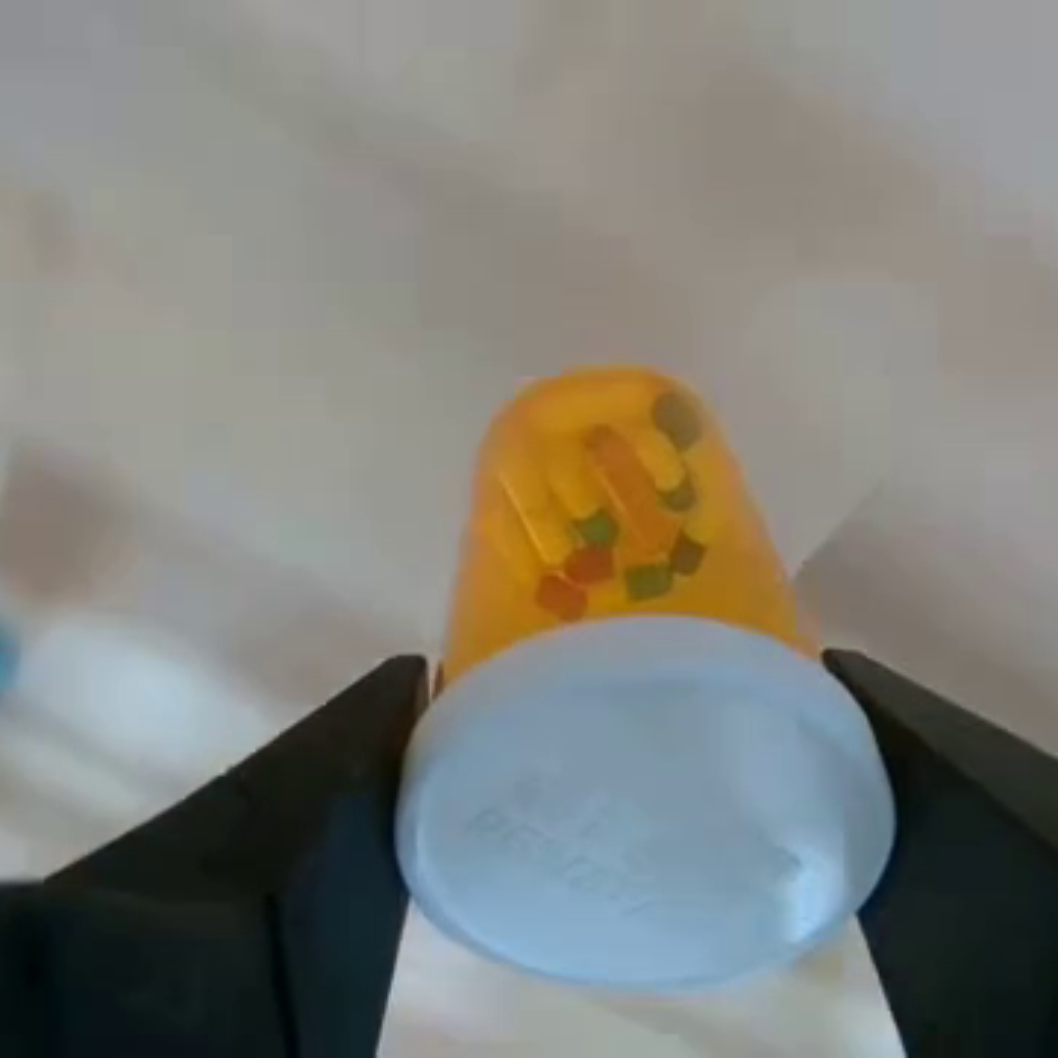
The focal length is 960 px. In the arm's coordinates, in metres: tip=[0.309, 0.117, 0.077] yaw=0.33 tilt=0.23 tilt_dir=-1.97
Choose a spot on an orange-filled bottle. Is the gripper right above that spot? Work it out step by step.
Orange-filled bottle: pixel (648, 806)
Going straight down, the gripper lands at: (615, 695)
Error right in the image ≈ 0.004 m
Error up in the image ≈ 0.008 m, after correcting for the viewing angle (in raw pixels, the point is below the landing spot)
Image right, in the arm's axes = (cos(yaw), sin(yaw)) = (cos(0.33), sin(0.33)) = (0.946, 0.324)
Image up, in the arm's axes = (-sin(yaw), cos(yaw)) = (-0.324, 0.946)
Move = error right · image right + error up · image up = 0.004 · (0.946, 0.324) + 0.008 · (-0.324, 0.946) = (0.001, 0.009) m
New position = tip + move = (0.309, 0.117) + (0.001, 0.009) = (0.310, 0.126) m
Length of the move = √(0.001² + 0.009²) = 0.009 m
Lined up (within 0.02 m)? 0.009 < 0.02, so yes
